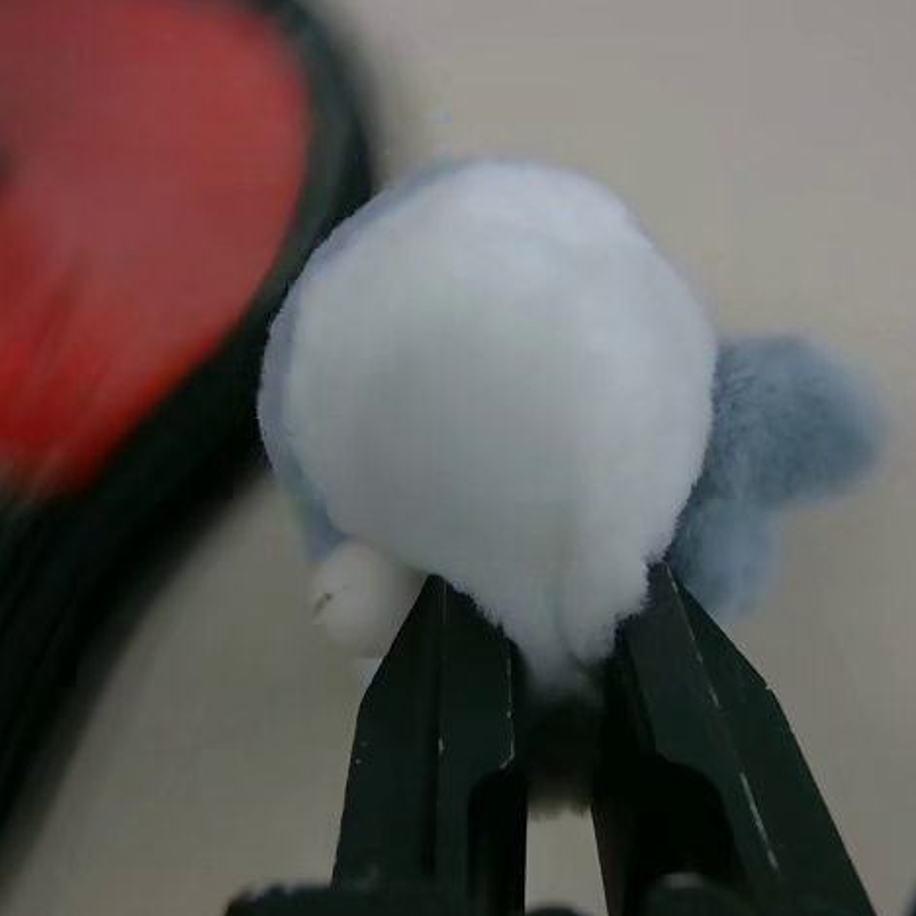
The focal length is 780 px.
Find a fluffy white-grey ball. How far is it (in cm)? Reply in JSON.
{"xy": [502, 417], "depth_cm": 6.7}
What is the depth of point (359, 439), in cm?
7.4
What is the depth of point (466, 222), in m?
0.072
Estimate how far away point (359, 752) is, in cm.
6.1
